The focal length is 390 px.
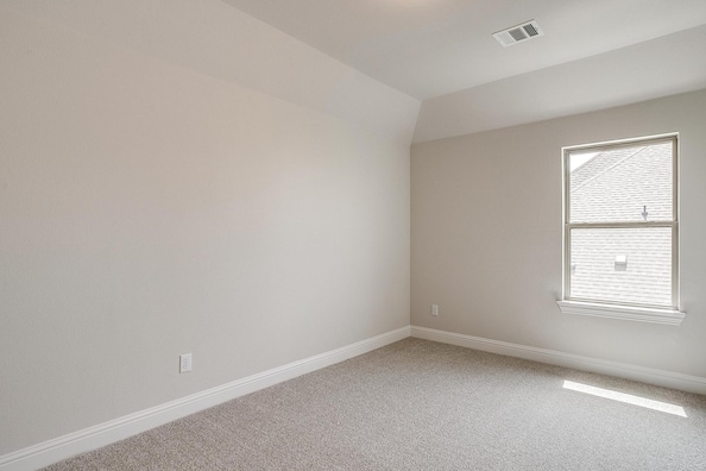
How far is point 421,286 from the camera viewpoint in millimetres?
4810

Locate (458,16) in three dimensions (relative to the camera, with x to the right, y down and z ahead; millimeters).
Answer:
(691, -1435, 2581)

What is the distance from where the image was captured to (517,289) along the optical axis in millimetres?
4041

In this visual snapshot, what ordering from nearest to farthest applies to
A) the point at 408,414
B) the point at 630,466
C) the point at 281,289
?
the point at 630,466 → the point at 408,414 → the point at 281,289

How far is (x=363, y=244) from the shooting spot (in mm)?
4228

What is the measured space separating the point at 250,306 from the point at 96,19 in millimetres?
2092

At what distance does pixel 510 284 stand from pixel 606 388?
1.25 metres

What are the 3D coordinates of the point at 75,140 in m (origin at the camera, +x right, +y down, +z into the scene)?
(-1.57, -0.54, 2.27)

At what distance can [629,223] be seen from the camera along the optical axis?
3.45 metres

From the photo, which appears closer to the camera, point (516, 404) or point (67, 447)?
point (67, 447)

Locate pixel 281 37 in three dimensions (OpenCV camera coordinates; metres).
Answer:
(-0.52, -1.43, 2.87)

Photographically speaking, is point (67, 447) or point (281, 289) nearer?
point (67, 447)

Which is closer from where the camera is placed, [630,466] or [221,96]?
[630,466]

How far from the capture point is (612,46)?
2985 mm

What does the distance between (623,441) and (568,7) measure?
2.71 metres

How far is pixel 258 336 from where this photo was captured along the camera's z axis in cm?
322

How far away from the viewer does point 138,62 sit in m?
2.52

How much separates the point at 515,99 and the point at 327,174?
193 cm

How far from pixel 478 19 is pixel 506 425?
2.70 m

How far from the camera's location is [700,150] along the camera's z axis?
3.06 m

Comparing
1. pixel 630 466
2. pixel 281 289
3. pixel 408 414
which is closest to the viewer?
pixel 630 466

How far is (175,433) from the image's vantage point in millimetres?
2495

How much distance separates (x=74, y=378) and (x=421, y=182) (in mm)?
3798
